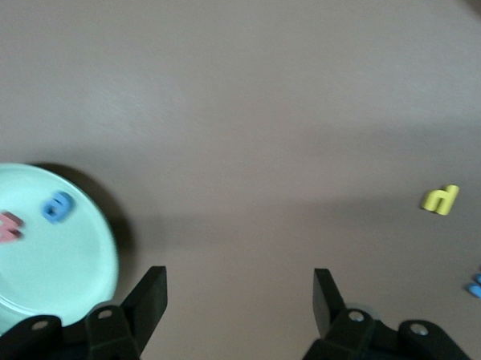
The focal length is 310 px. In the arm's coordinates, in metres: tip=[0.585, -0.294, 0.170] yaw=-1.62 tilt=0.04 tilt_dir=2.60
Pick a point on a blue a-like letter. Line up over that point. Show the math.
Blue a-like letter: at (59, 206)
Going straight down, the gripper lands at: (253, 208)
Offset right in the picture ≈ -0.208 m
Offset up in the picture ≈ 0.008 m
Picture right, in the arm's axes = (cos(yaw), sin(yaw)) = (cos(-1.62), sin(-1.62)) = (-0.049, -0.999)
Picture up, in the arm's axes = (-sin(yaw), cos(yaw)) = (0.999, -0.049)
Move = offset right × picture right + offset up × picture up = -0.208 × (-0.049, -0.999) + 0.008 × (0.999, -0.049) = (0.018, 0.207) m
New position = tip + move = (0.585, -0.294) + (0.018, 0.207) = (0.603, -0.087) m
Length of the move = √(0.018² + 0.207²) = 0.208 m
Lined up to begin with (within 0.02 m)? 0.208 ≥ 0.02, so no
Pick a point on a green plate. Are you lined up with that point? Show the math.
Green plate: at (56, 264)
Going straight down, the gripper lands at: (253, 208)
Offset right in the picture ≈ -0.224 m
Offset up in the picture ≈ -0.062 m
Picture right, in the arm's axes = (cos(yaw), sin(yaw)) = (cos(-1.62), sin(-1.62)) = (-0.049, -0.999)
Picture up, in the arm's axes = (-sin(yaw), cos(yaw)) = (0.999, -0.049)
Move = offset right × picture right + offset up × picture up = -0.224 × (-0.049, -0.999) + (-0.062) × (0.999, -0.049) = (-0.051, 0.227) m
New position = tip + move = (0.585, -0.294) + (-0.051, 0.227) = (0.534, -0.067) m
Length of the move = √((-0.051)² + 0.227²) = 0.233 m
Lined up (within 0.02 m)? 0.233 ≥ 0.02, so no
